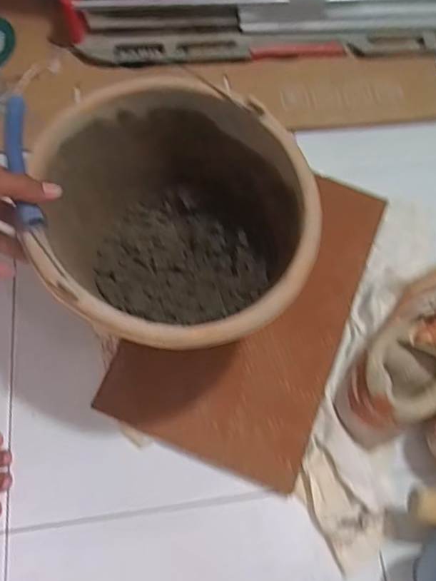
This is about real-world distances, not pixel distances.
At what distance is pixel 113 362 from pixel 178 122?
0.293m

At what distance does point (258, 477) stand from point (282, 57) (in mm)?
605

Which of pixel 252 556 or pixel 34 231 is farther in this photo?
pixel 252 556

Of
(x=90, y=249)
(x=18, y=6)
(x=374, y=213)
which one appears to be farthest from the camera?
(x=18, y=6)

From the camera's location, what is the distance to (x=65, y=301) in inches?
17.76

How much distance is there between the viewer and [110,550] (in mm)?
587

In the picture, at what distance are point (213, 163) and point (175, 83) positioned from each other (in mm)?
121

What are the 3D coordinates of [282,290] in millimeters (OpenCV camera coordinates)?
(57, -1, 456)

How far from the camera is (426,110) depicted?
0.757 m

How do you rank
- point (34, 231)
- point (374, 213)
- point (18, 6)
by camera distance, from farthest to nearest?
point (18, 6)
point (374, 213)
point (34, 231)

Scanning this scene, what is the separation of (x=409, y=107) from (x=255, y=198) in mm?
347

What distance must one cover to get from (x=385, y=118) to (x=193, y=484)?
582mm

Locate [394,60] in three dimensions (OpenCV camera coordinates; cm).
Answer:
(28.1, -36.7, 78.5)

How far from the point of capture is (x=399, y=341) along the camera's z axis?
57.0 cm

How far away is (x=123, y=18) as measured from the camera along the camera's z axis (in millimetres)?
770

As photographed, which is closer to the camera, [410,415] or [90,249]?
[410,415]

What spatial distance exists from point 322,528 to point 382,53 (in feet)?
2.242

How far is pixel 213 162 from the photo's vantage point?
61.5 centimetres

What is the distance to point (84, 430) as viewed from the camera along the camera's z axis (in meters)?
0.616

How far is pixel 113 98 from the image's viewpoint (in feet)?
1.680

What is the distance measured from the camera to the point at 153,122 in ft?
1.799

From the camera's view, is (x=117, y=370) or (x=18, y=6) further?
(x=18, y=6)

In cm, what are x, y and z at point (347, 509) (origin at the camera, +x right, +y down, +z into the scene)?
(14.3, 23.9, 58.7)
